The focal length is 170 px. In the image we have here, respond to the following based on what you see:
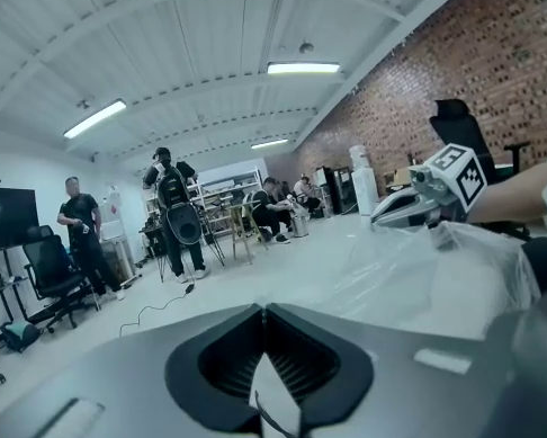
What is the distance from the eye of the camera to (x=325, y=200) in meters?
4.23

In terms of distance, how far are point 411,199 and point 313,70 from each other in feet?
9.59

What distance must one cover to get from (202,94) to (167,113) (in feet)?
3.15

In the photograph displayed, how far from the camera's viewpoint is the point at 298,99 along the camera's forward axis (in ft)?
11.91

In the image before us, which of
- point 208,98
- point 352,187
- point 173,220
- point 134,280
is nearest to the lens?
point 173,220

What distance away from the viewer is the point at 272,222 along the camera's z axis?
2.65 m

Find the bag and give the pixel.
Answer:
[423, 277]

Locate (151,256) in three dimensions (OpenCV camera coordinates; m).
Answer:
(-3.507, 1.055, 4.174)

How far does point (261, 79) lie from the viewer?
8.088 feet

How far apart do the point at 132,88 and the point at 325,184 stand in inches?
168.21

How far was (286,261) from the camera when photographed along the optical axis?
1.75 meters

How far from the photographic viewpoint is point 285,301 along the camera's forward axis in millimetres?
1011

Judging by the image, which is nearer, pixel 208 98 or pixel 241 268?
pixel 241 268

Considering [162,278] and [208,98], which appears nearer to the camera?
[162,278]

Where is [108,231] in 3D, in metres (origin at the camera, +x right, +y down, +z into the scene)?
(-2.376, 0.160, 1.853)

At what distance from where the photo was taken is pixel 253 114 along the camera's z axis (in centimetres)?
385.7

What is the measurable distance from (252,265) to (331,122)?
3.82m

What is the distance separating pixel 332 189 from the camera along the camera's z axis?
3943 mm
